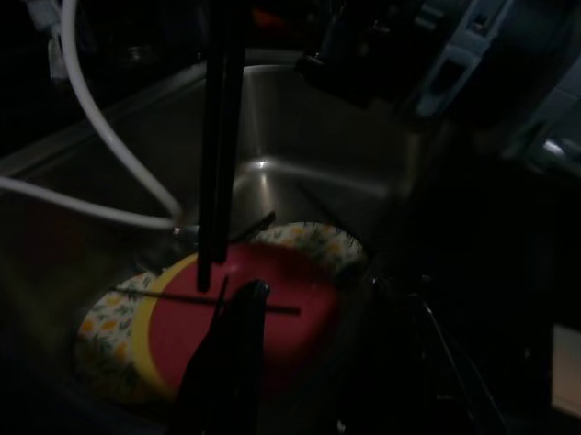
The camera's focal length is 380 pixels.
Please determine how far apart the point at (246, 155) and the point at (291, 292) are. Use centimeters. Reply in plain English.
It comes to 27.1 centimetres.
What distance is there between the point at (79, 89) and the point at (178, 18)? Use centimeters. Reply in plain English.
It comes to 31.6 centimetres.
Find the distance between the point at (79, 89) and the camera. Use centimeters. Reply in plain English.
Approximately 29.9 centimetres.
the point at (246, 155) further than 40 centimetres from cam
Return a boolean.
True
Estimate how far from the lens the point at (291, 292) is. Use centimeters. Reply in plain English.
Roughly 43.6 centimetres.
